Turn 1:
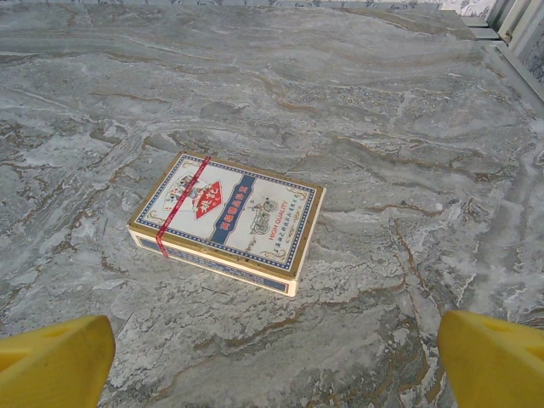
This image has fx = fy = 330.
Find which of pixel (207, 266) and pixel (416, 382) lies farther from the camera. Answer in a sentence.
Measured from the camera, the farther of pixel (207, 266) and pixel (416, 382) is pixel (207, 266).

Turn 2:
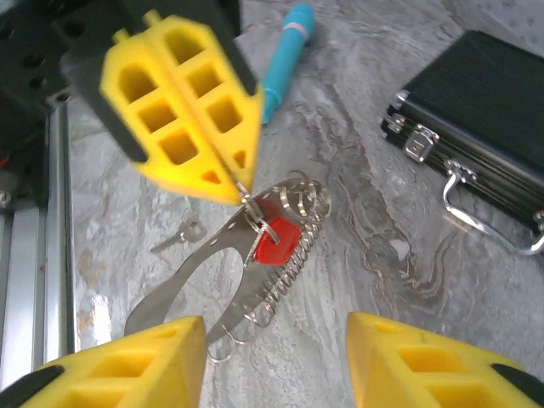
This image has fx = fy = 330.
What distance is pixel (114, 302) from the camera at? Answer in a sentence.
The estimated depth of pixel (114, 302) from the camera is 27.6 cm.

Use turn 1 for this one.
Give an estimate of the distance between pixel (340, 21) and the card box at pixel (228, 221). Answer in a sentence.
The straight-line distance between pixel (340, 21) and the card box at pixel (228, 221) is 28.6 cm.

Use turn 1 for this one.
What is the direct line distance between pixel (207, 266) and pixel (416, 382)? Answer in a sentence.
The estimated distance from pixel (416, 382) to pixel (207, 266) is 10.7 cm.

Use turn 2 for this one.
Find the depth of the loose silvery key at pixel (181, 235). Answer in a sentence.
Seen from the camera, the loose silvery key at pixel (181, 235) lies at a depth of 31.4 cm.

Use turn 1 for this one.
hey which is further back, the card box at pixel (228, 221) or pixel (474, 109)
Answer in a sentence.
Ranking the card box at pixel (228, 221) and pixel (474, 109) by depth, the farther comes out as pixel (474, 109).

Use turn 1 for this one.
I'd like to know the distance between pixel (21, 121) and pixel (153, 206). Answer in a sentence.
Pixel (153, 206) lies at a distance from pixel (21, 121) of about 15.0 cm.

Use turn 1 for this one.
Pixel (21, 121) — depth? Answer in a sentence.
Pixel (21, 121) sits 23.8 cm from the camera.

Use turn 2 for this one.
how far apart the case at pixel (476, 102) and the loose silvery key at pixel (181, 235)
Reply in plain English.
Straight-line distance, the case at pixel (476, 102) to the loose silvery key at pixel (181, 235): 33.3 cm.

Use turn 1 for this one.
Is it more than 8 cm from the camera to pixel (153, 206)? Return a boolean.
True

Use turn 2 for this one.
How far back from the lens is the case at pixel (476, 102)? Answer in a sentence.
The camera sees the case at pixel (476, 102) at a depth of 34.7 cm.

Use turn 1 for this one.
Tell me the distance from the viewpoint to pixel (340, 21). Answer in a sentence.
Along the camera's viewing axis, pixel (340, 21) is 34.7 cm out.

